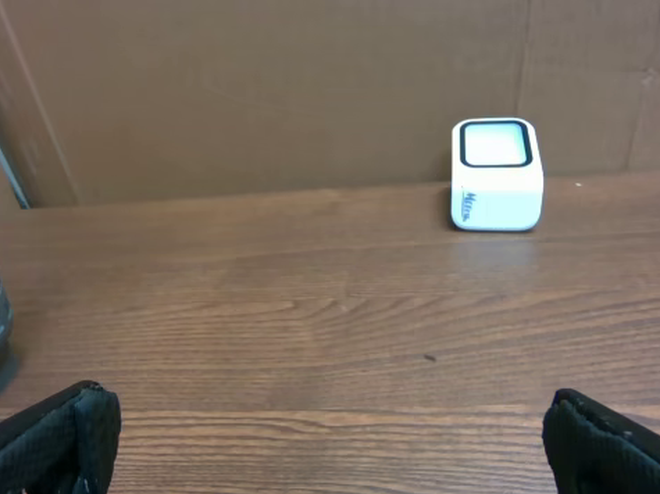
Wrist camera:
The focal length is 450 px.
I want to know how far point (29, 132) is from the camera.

67.2 cm

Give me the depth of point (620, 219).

47.6 cm

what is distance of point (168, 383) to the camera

33.7 cm

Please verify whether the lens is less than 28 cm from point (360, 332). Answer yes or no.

No

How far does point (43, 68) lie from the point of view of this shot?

61.7 cm

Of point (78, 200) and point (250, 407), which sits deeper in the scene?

Point (78, 200)

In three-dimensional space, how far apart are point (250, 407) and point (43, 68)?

58.2 cm

